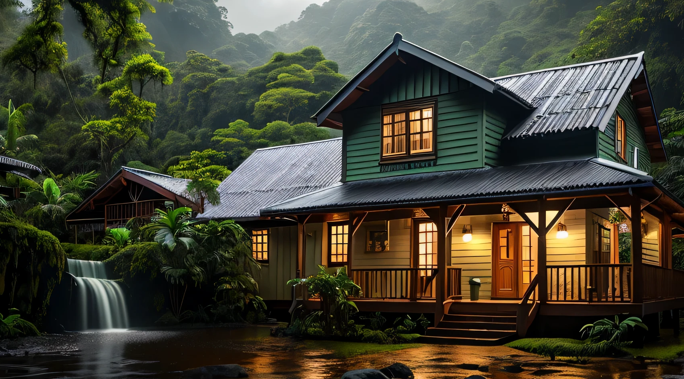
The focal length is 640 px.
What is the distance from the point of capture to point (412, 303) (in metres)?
15.7

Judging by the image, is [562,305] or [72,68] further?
[72,68]

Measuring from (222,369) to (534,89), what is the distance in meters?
13.4

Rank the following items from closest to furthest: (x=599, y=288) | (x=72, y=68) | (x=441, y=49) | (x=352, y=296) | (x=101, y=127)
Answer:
(x=599, y=288) < (x=352, y=296) < (x=101, y=127) < (x=72, y=68) < (x=441, y=49)

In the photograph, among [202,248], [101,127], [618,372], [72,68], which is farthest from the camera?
[72,68]

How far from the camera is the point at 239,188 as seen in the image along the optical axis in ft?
80.5

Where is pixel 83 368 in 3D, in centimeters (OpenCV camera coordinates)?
(-415, 288, 1014)

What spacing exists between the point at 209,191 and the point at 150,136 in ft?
117

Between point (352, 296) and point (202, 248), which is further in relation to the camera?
point (202, 248)

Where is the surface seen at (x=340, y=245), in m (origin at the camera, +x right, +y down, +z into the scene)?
(-0.06, 1.70, 19.42)

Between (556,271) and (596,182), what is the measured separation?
104 inches

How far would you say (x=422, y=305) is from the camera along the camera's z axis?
51.1 feet

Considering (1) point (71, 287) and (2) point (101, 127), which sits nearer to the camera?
(1) point (71, 287)

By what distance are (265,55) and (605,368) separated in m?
73.4

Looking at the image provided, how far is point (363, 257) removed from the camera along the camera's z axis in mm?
18967

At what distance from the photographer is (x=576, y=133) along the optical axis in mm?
15967

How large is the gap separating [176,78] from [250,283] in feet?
148

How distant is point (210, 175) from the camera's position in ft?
92.6

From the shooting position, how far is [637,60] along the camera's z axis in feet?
59.0

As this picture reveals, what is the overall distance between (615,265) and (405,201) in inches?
188

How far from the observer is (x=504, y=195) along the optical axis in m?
14.1

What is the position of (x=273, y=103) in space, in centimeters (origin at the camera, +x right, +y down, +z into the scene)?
(-529, -669, 4945)

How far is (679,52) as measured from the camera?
1461 inches
